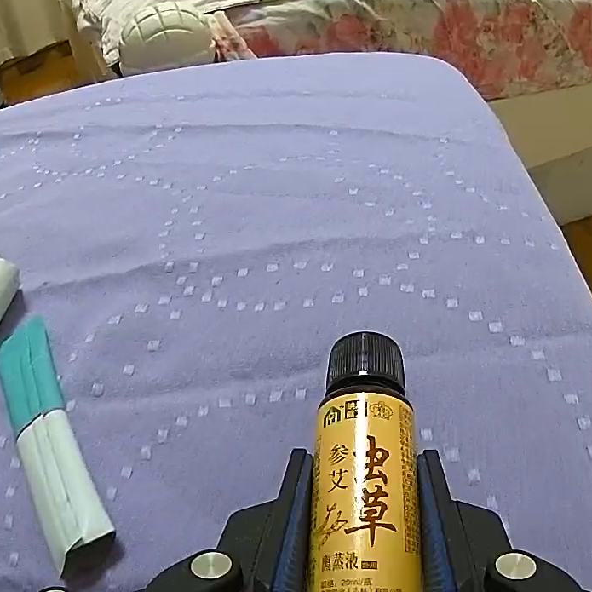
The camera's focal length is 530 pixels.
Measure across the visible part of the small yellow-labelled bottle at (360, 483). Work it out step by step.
Real size ≈ 2.1 cm
Endpoints: (313, 483), (416, 483)
Size in pixels = 416 − 313 = 103 px
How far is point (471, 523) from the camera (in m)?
0.09
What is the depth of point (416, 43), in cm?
57.8
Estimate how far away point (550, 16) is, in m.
0.65
